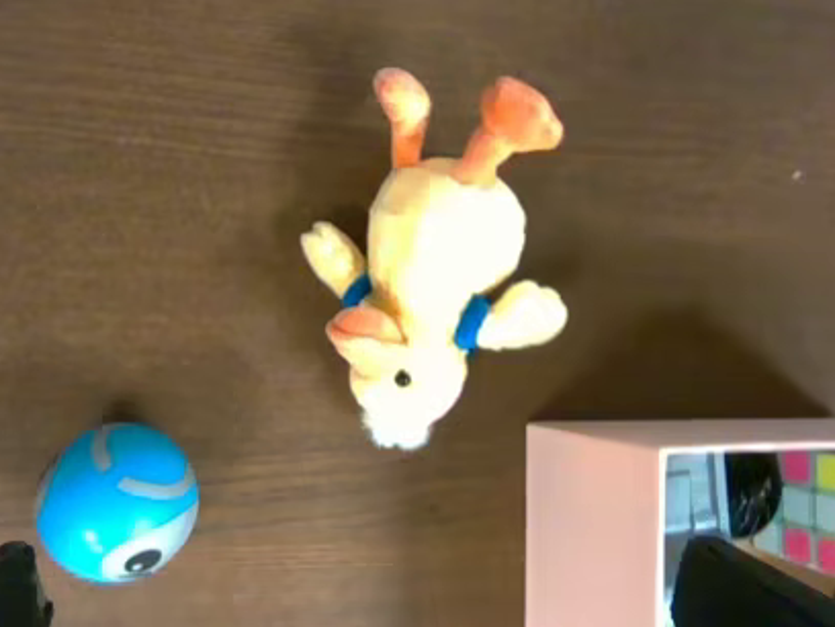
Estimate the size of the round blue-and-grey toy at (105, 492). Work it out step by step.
Real size ~ 5.5 cm
Endpoints: (64, 451), (170, 557)
Apparent size = sqrt((170 - 64)**2 + (557 - 451)**2) = 150 px
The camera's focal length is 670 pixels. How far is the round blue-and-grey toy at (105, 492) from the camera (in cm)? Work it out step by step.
Distance = focal length * real size / apparent size = 670 * 5.5 / 150 = 24.6 cm
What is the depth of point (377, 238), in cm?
27.2
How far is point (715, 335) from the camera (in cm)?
34.9
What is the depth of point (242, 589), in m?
0.298
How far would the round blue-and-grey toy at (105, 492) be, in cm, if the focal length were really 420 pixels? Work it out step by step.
Distance = focal length * real size / apparent size = 420 * 5.5 / 150 = 15.4 cm
